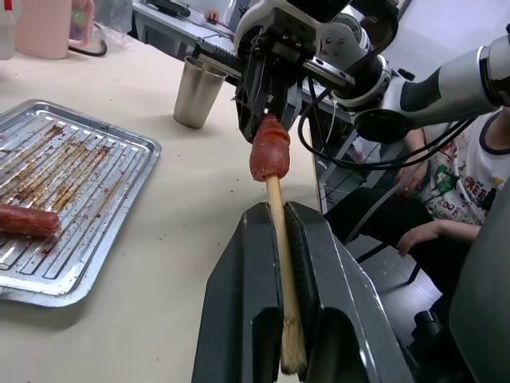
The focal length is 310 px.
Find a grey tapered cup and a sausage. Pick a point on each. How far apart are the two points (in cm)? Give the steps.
Grey tapered cup: at (197, 93), depth ≈ 41.5 cm
Sausage: at (269, 149), depth ≈ 12.5 cm
Gap across the image ≈ 14.1 cm
Depth gap = 41.5 - 12.5 = 29.0 cm
Straight-line distance = √(gap across the image² + depth gap²) = √(14.1² + 29.0²) = 32.2 cm
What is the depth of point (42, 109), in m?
0.322
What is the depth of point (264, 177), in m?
0.121
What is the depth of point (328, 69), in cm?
22.1
